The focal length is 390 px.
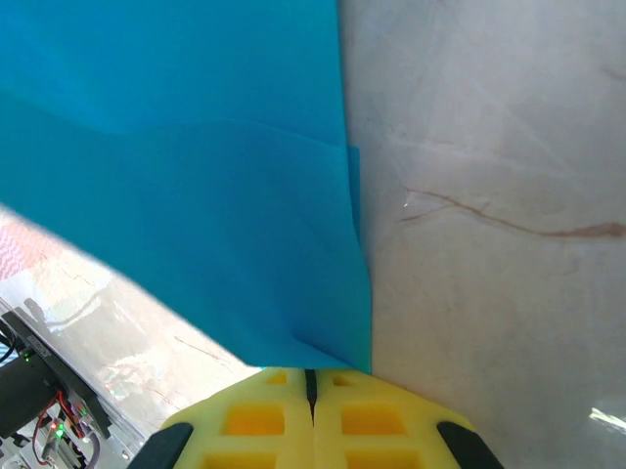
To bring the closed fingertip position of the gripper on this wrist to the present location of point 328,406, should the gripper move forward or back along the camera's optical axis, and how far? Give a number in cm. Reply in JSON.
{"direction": "back", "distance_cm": 2.5}

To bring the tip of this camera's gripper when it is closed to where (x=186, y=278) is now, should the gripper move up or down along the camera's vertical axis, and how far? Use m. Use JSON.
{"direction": "up", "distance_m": 0.024}

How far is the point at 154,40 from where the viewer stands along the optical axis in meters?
0.070

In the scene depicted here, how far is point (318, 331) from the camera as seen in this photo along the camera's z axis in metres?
0.082

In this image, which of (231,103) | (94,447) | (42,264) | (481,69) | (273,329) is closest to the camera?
(481,69)

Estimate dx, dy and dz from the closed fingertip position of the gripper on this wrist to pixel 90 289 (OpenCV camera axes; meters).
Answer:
(-0.107, -0.009, 0.092)

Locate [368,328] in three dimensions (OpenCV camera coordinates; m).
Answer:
(0.012, 0.018, 0.074)

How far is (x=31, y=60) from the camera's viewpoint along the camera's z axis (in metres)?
0.097

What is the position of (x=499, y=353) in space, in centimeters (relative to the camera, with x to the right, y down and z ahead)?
(2.9, 1.8, 5.8)

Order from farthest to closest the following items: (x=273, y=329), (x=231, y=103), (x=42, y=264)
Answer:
(x=42, y=264)
(x=273, y=329)
(x=231, y=103)

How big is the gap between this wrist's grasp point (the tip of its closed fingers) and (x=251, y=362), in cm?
1.7

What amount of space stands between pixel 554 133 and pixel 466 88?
11mm

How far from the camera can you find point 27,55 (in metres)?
0.096

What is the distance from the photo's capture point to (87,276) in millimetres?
177

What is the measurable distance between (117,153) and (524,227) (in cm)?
9.0

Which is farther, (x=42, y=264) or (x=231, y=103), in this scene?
(x=42, y=264)

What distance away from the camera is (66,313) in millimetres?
249

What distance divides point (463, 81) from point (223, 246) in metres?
0.060

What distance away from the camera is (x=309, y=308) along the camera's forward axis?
0.262 ft

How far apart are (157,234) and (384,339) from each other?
6.3 centimetres

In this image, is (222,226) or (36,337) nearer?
(222,226)

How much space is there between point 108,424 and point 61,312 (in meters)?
0.164

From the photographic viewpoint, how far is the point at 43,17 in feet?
0.283

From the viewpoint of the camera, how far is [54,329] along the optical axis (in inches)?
12.26

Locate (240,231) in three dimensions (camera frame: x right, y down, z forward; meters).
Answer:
(-0.014, -0.001, 0.081)
